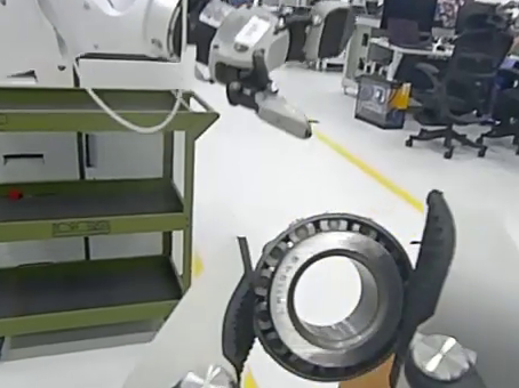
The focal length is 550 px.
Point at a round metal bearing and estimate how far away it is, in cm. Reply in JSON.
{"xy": [335, 352], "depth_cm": 11.8}
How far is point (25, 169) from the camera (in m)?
1.711
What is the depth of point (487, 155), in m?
4.042
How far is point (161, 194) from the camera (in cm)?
173.2
